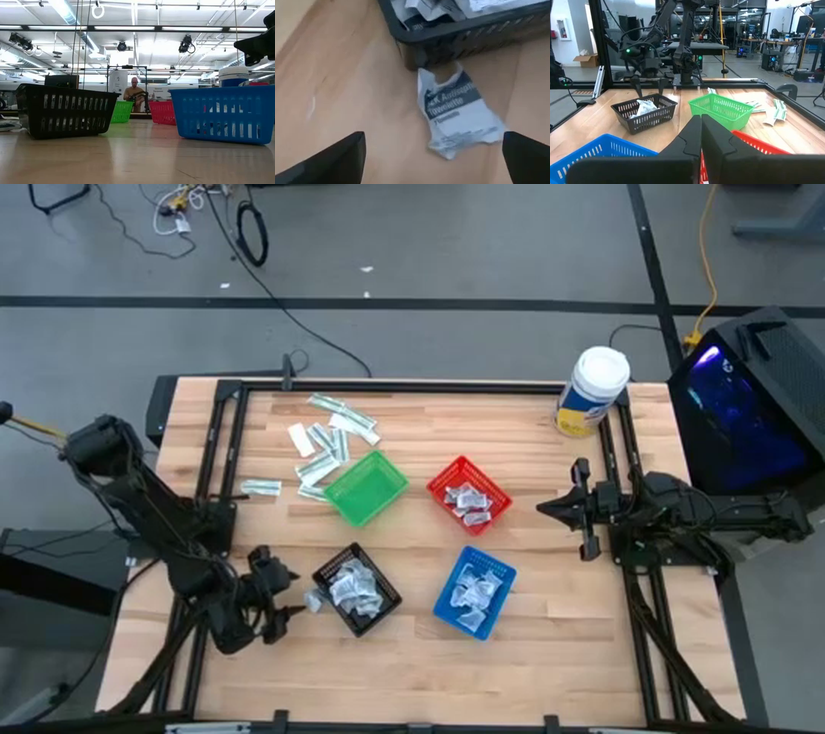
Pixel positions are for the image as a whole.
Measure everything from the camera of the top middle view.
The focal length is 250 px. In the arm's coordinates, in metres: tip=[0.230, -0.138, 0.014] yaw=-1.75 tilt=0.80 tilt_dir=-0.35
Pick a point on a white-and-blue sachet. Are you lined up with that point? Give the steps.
White-and-blue sachet: pixel (458, 110)
Going straight down, the gripper lands at: (427, 154)
Error right in the picture: about 0.016 m
Error up in the picture: about 0.023 m
Picture right, in the arm's axes = (cos(yaw), sin(yaw)) = (cos(-1.75), sin(-1.75)) = (-0.178, -0.984)
Picture up, in the arm's axes = (-sin(yaw), cos(yaw)) = (0.984, -0.178)
Move = error right * picture right + error up * picture up = 0.016 * (-0.178, -0.984) + 0.023 * (0.984, -0.178) = (0.020, -0.020) m
Goal = tip + move = (0.230, -0.138) + (0.020, -0.020) = (0.250, -0.158) m
Length of the move = sqrt(0.020^2 + (-0.020)^2) = 0.028 m
Lined up (within 0.02 m)? 0.028 >= 0.02, so no
